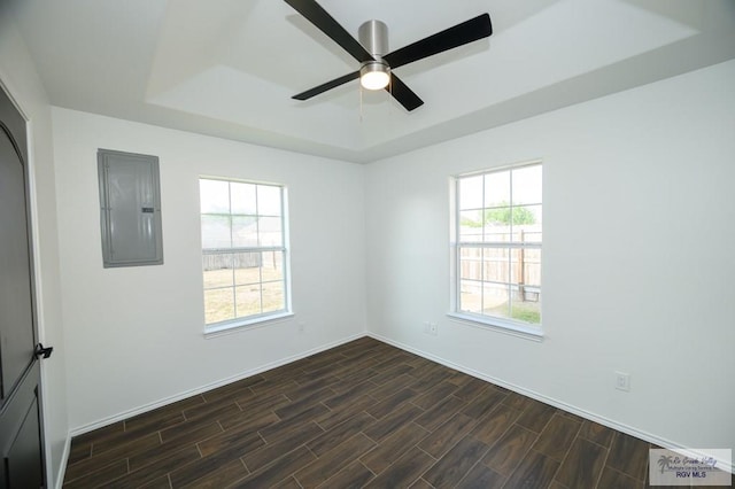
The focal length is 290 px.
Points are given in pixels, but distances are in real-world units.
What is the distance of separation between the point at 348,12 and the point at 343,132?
5.00ft

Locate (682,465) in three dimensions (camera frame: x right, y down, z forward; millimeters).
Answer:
(2045, 1434, 1905)

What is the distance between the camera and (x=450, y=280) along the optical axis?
3330 millimetres

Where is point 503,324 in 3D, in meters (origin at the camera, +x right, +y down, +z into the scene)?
(1.36, 0.80, 2.94)

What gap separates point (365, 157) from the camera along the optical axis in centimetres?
393

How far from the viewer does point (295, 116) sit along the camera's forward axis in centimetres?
301

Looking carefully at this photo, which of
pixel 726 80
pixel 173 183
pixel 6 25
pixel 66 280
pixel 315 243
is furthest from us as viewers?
pixel 315 243

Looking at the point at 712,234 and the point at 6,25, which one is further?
the point at 712,234

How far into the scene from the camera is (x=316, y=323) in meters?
3.80

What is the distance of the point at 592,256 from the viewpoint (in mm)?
2352

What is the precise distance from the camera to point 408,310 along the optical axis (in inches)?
149

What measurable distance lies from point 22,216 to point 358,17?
2.19 meters

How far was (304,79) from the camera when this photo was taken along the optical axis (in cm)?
274

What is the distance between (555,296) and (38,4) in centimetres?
366

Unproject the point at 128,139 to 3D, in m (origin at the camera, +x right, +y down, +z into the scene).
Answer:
(-2.03, -0.89, 2.49)

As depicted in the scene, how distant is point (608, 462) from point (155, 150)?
420 cm

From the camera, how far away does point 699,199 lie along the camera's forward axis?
191cm

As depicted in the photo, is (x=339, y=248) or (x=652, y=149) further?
(x=339, y=248)

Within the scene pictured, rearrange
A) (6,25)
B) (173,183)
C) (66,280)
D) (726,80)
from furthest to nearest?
(173,183) → (66,280) → (726,80) → (6,25)

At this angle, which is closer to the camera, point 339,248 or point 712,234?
point 712,234

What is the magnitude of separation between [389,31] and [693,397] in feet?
10.7

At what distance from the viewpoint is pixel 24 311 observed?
1327 mm

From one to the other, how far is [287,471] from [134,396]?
1.63m
